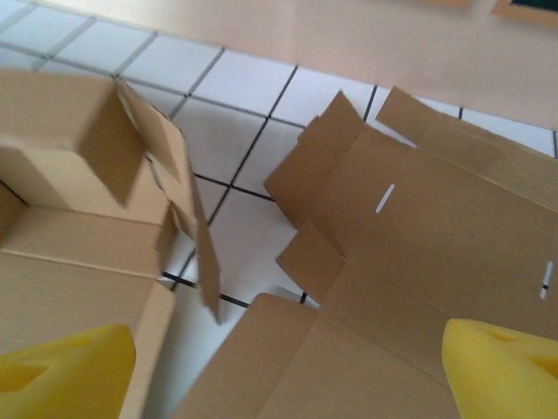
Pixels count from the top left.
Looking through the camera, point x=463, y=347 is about 8.3 cm away.
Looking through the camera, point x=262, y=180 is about 33.3 cm away.
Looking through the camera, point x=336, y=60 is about 40.2 cm away.
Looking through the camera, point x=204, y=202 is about 31.9 cm away.
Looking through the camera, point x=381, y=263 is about 28.6 cm away.
